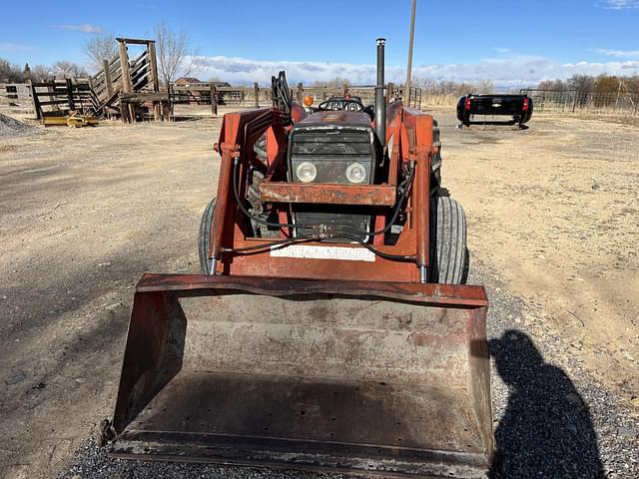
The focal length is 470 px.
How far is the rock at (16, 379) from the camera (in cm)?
287.1
